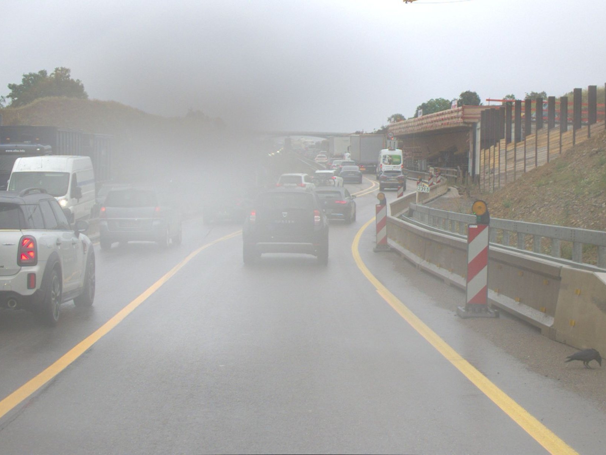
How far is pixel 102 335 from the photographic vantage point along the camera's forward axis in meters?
14.2

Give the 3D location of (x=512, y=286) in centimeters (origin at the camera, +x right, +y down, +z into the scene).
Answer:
(268, 75, 1661)

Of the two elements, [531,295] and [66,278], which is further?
[531,295]

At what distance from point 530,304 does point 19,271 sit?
6.40 meters

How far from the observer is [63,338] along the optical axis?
1402 centimetres

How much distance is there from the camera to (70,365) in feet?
39.0

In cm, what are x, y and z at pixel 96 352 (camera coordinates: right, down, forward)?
(-209, 125, 1312)

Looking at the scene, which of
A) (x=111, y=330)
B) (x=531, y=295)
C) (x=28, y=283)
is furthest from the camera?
(x=531, y=295)

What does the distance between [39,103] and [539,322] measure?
6.83 metres

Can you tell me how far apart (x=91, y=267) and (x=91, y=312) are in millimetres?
488

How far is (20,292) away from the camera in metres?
13.9

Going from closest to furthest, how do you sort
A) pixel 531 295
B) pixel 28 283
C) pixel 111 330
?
1. pixel 28 283
2. pixel 111 330
3. pixel 531 295

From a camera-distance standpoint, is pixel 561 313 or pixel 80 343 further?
pixel 561 313

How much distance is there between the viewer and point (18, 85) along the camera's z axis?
1410 cm

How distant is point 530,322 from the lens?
1646 centimetres

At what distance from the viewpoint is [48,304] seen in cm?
1415

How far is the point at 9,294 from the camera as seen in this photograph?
13.9 m

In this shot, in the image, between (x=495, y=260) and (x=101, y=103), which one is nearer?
(x=101, y=103)

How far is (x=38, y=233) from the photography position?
46.2 ft

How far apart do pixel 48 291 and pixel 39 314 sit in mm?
265

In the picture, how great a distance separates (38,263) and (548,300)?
6.48 meters

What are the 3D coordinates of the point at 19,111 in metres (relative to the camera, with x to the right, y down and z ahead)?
(-3.05, -1.24, 13.95)

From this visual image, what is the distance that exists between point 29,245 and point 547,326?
6.60m
